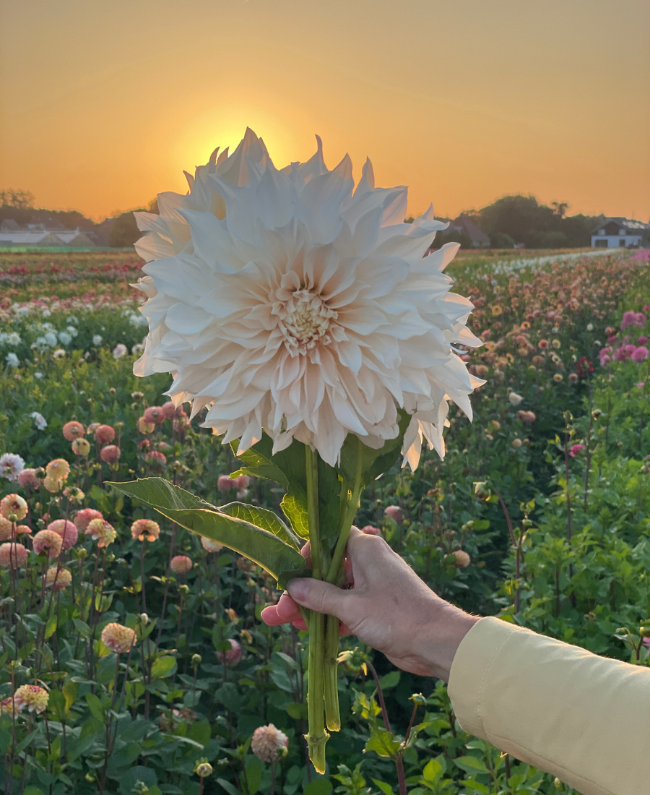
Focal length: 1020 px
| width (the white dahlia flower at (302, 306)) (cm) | 25 |
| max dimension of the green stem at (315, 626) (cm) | 24 |
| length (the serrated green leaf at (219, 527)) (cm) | 15 |
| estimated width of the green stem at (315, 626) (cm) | 1 |
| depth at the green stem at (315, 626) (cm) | 79 |
